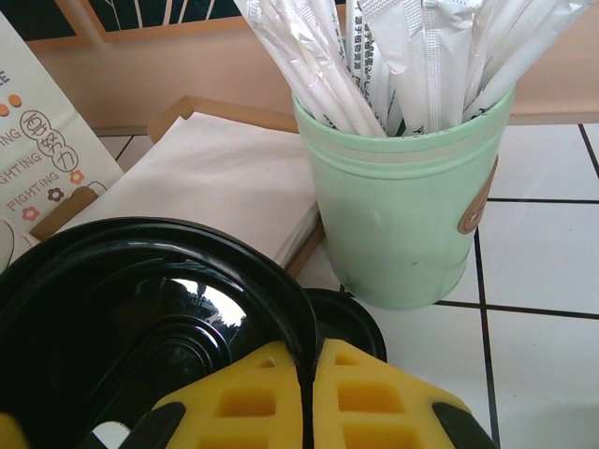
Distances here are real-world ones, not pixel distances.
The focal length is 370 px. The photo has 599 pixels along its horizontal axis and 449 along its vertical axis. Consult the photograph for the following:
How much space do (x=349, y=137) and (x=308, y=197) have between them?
13.4 centimetres

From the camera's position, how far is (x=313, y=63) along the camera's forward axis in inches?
5.40

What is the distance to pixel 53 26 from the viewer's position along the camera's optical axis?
1.391 feet

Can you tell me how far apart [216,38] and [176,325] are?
14.64 inches

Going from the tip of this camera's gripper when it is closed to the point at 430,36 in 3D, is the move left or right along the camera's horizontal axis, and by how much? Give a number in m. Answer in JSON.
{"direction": "right", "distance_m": 0.038}

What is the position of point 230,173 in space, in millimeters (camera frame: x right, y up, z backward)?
(-61, 49, -329)

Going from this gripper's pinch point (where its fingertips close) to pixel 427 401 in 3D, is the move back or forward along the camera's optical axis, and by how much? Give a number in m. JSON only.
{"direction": "back", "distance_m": 0.031}

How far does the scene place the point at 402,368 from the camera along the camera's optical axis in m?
0.242

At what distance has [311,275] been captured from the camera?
0.299 m

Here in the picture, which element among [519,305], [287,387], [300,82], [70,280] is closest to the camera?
[287,387]

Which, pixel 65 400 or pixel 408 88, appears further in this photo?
pixel 408 88

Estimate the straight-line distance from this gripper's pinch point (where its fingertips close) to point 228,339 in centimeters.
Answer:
2.4

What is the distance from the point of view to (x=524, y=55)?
0.135 metres

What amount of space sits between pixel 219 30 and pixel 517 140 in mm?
317

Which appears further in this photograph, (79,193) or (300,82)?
(79,193)

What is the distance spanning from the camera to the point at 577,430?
20.4 cm

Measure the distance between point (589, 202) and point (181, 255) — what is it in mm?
329

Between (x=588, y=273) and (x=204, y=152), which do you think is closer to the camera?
(x=588, y=273)

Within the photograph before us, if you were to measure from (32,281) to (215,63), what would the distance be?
1.247ft

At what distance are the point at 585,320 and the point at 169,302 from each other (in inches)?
10.35

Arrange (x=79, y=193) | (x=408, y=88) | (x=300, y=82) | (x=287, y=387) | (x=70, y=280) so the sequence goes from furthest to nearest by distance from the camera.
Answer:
(x=79, y=193) → (x=300, y=82) → (x=408, y=88) → (x=70, y=280) → (x=287, y=387)

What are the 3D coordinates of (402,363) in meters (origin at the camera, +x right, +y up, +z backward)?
(0.069, -0.089, -0.244)

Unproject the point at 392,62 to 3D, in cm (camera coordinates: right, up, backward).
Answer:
(3.0, 5.3, -11.7)

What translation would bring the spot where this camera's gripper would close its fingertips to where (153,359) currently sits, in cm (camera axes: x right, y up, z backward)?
(-4.3, -0.3, -1.2)

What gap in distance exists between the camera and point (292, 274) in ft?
0.942

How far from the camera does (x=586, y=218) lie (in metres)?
0.283

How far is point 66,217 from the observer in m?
0.332
